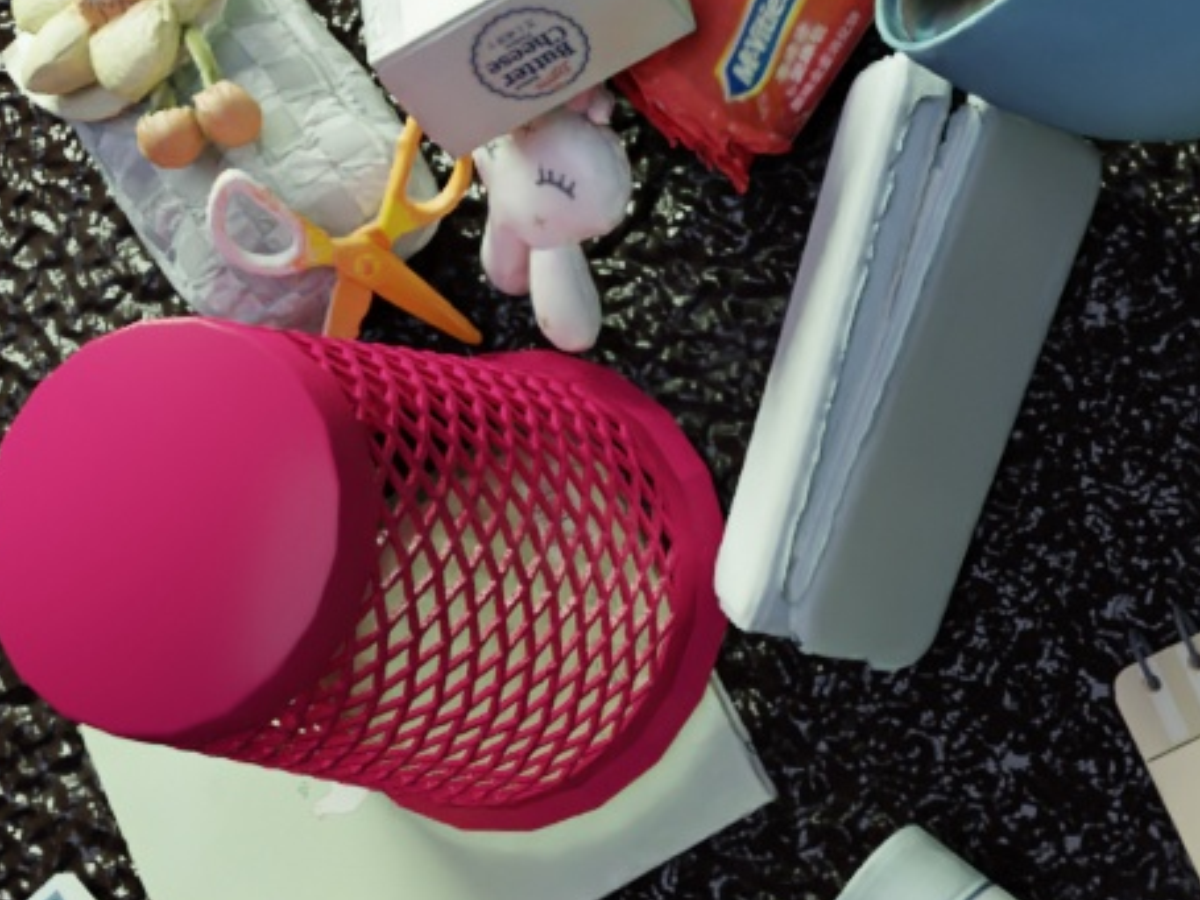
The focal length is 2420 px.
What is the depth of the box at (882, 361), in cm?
85.0
